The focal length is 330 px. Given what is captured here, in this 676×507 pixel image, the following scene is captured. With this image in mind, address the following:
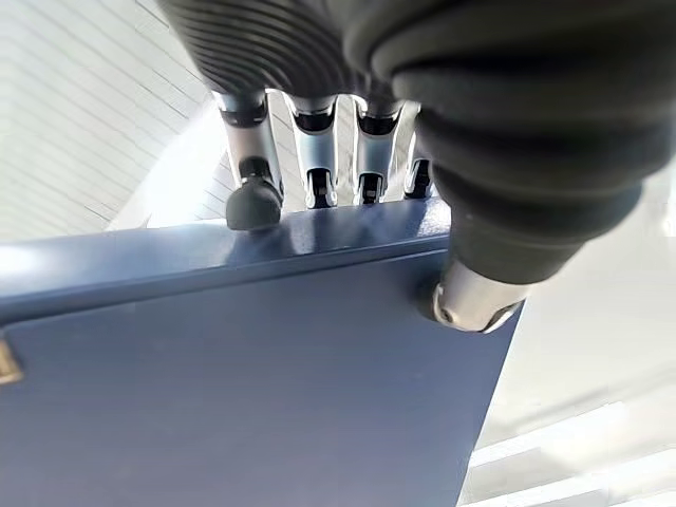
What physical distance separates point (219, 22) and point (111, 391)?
0.330ft

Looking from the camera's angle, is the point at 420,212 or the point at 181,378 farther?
the point at 420,212

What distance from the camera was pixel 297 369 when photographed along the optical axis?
121 mm

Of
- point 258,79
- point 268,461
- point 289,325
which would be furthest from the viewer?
point 268,461

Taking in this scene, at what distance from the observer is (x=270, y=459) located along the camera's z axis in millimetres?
137

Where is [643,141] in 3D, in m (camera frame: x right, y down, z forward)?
(0.041, -0.018, 0.046)

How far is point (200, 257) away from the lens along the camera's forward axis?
9.6 cm

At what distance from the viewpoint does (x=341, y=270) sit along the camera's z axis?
0.350 ft

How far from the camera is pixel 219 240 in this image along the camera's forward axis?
10.5 cm

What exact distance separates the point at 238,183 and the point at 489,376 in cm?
15.3

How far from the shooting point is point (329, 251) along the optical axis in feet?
0.34

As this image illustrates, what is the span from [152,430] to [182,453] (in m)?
0.02

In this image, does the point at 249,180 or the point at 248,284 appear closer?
the point at 248,284

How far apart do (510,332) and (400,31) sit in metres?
0.14

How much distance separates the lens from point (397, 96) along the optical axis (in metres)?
0.07

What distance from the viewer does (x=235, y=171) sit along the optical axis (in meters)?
0.12

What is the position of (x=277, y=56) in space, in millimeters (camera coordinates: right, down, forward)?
(-16, -48, 75)

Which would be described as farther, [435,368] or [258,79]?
[435,368]

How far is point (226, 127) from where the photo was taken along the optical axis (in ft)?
0.37

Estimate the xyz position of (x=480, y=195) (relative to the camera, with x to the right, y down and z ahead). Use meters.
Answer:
(0.026, -0.015, 0.065)

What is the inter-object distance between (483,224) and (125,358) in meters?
0.10

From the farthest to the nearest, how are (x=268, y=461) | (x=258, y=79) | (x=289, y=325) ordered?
(x=268, y=461) > (x=289, y=325) > (x=258, y=79)

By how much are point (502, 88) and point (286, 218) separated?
8.6 cm
